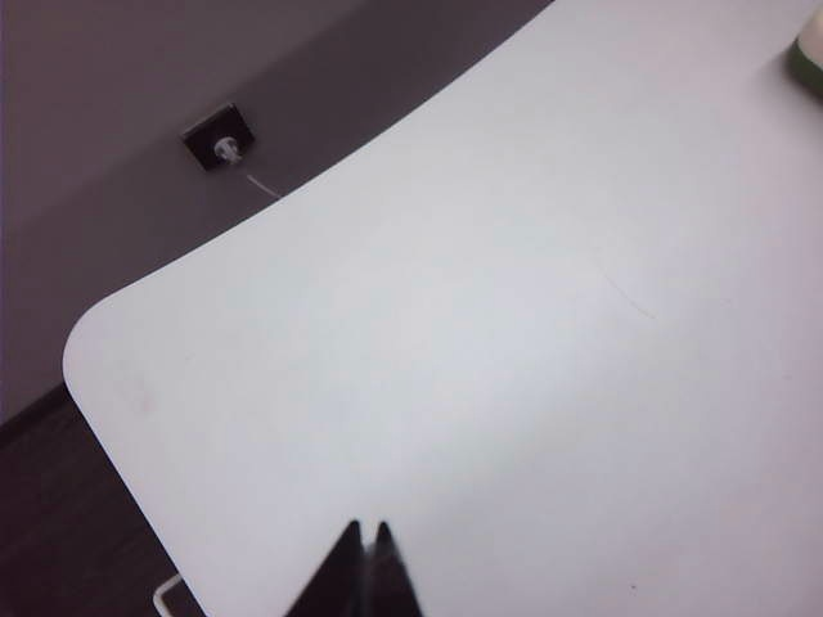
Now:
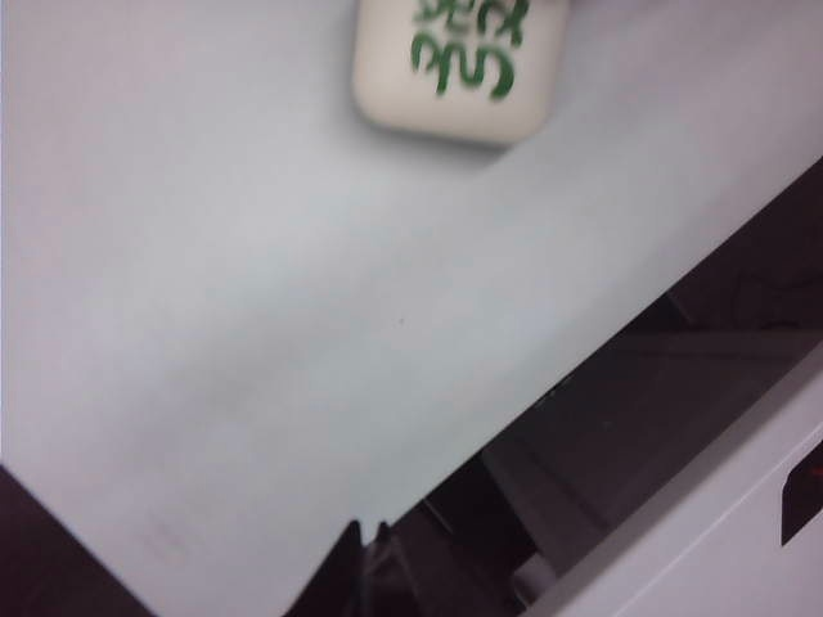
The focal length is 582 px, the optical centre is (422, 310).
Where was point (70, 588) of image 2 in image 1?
out of view
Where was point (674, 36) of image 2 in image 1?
out of view
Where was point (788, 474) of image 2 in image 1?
out of view
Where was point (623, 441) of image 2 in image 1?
out of view
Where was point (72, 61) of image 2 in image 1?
[350, 362]
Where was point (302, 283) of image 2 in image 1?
[531, 545]
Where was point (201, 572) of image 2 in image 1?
out of view
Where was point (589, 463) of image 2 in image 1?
out of view
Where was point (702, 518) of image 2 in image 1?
out of view
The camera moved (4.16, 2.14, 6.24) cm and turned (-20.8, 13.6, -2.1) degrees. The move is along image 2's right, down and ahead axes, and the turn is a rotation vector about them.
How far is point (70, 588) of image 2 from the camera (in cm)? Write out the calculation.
Match in image 1: out of view, so can't triangulate
Estimated depth: about 94.7 cm
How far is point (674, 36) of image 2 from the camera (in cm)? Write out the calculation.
Match in image 1: out of view, so can't triangulate
Estimated depth: about 36.4 cm
